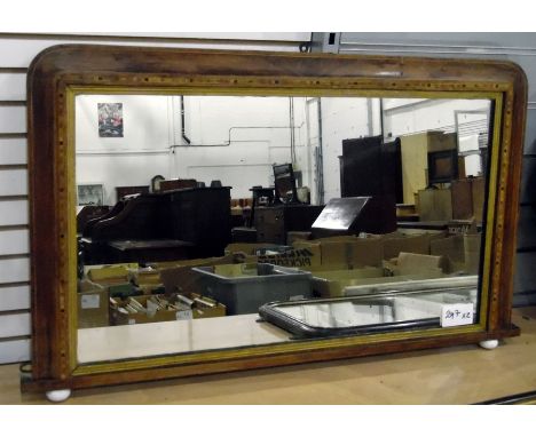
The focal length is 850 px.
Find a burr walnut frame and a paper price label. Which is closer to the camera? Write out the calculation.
Burr walnut frame: pixel (245, 79), depth ≈ 170.5 cm
Paper price label: pixel (457, 315), depth ≈ 189.7 cm
Compare the depths: 170.5 < 189.7
Answer: burr walnut frame
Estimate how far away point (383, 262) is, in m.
2.480
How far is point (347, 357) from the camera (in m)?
1.816
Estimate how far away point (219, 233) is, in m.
2.347
